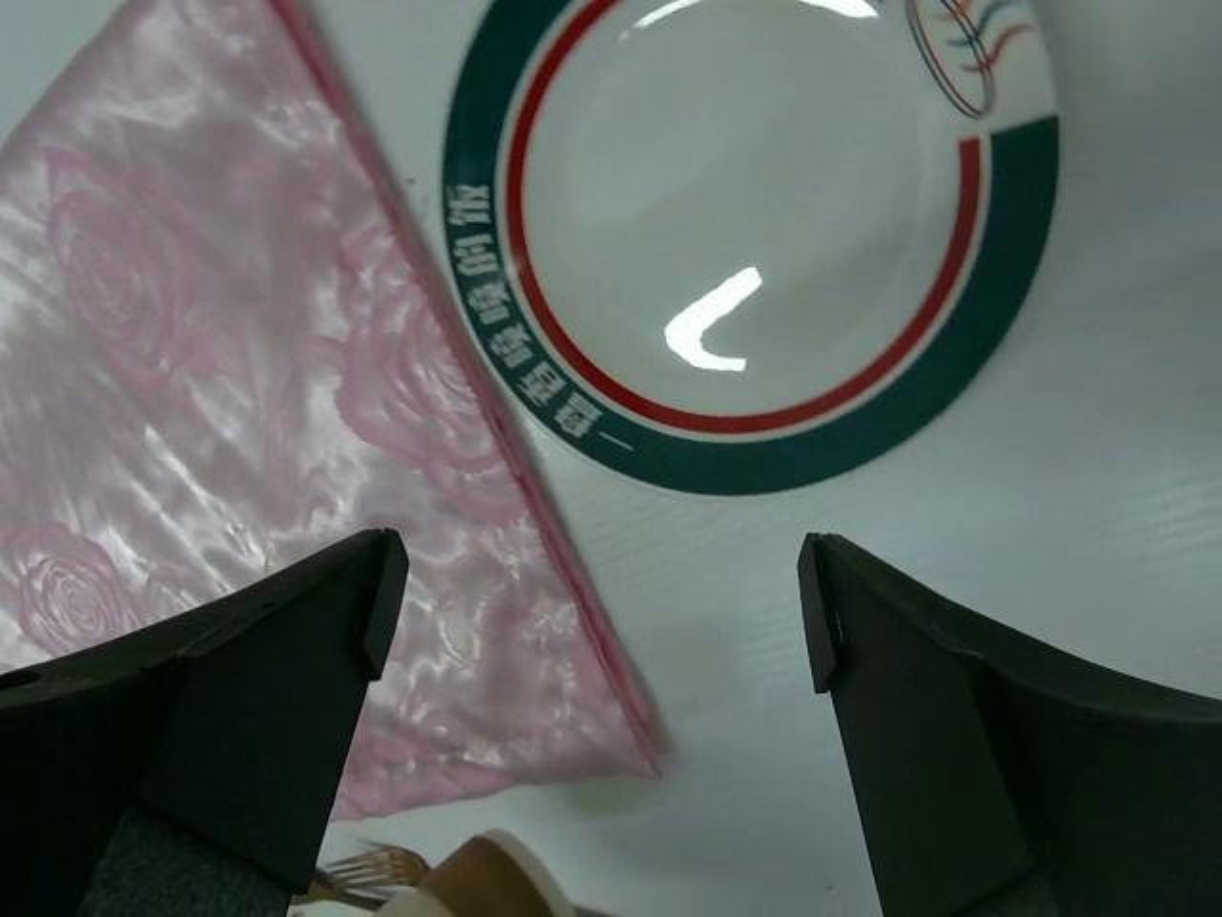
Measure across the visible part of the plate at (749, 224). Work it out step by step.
Real size ≈ 19.7 cm
Edges: (447, 247), (1043, 247)
Apparent size = 1043 − 447 = 596 px
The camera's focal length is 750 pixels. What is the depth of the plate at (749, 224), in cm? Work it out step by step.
Distance from the camera = focal length × real size ÷ apparent size = 750 × 19.7 ÷ 596 = 24.8 cm
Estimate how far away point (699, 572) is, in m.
0.30
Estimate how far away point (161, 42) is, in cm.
31.4
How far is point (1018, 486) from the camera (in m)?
0.25
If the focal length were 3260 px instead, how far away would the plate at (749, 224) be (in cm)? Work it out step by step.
Distance from the camera = focal length × real size ÷ apparent size = 3260 × 19.7 ÷ 596 = 107.8 cm
